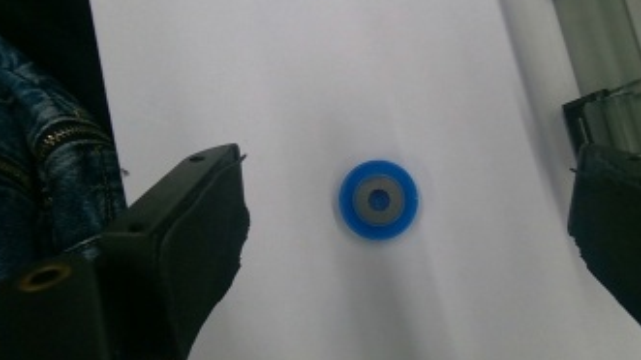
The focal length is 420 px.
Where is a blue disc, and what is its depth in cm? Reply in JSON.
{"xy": [380, 192], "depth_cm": 15.7}
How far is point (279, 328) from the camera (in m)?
0.157
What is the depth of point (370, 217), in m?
0.153
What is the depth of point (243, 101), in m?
0.166
